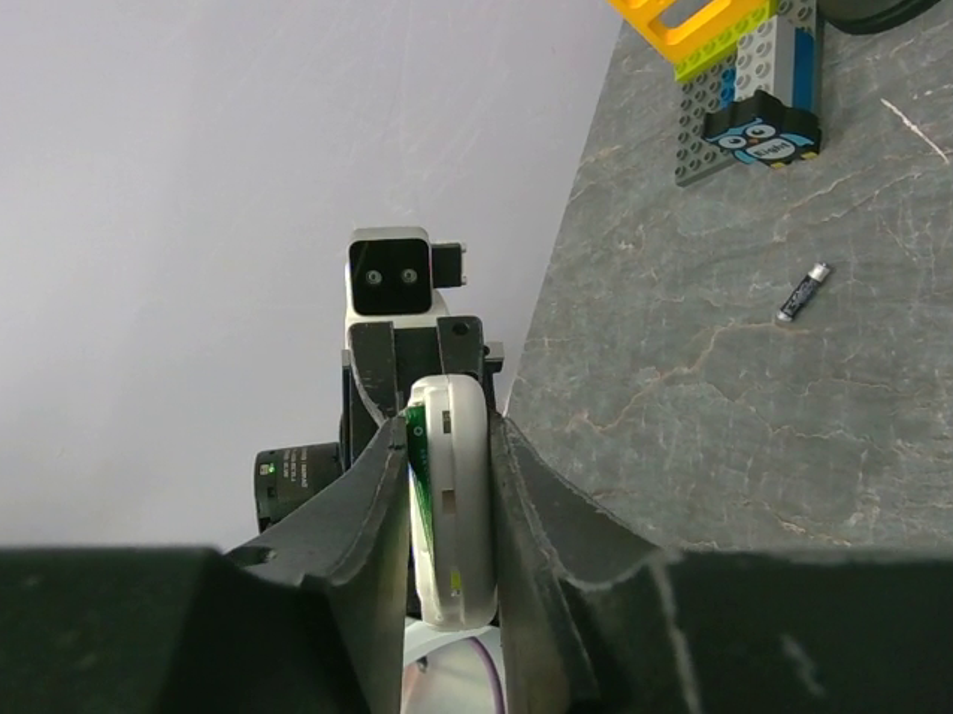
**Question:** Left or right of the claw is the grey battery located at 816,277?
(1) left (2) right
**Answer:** 2

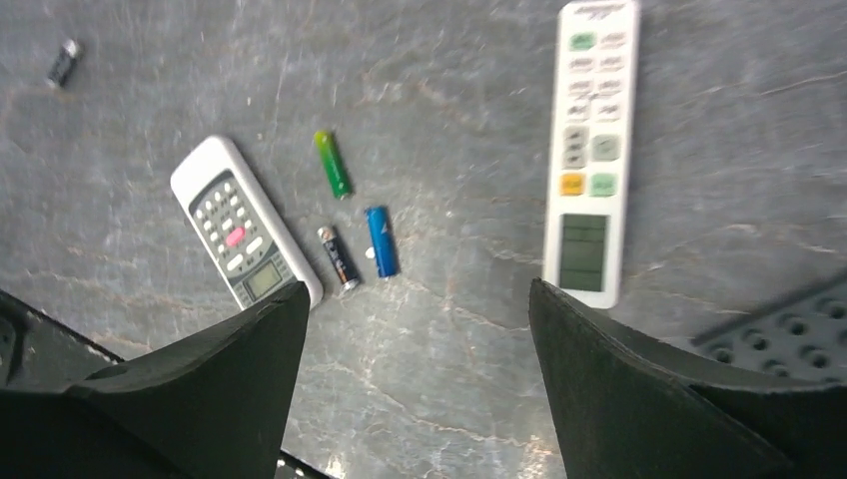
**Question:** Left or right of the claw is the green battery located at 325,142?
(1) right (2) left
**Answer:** 2

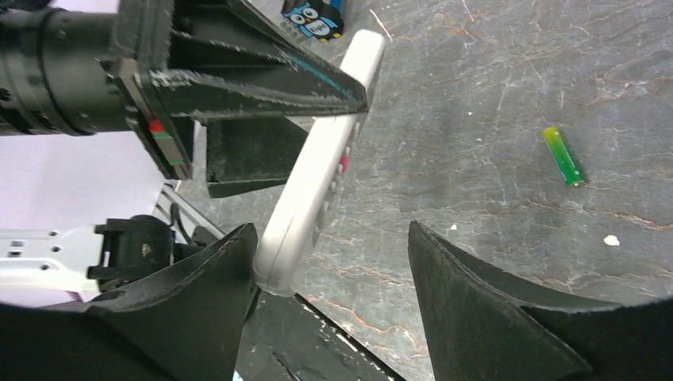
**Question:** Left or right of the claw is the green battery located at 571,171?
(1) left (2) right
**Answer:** 2

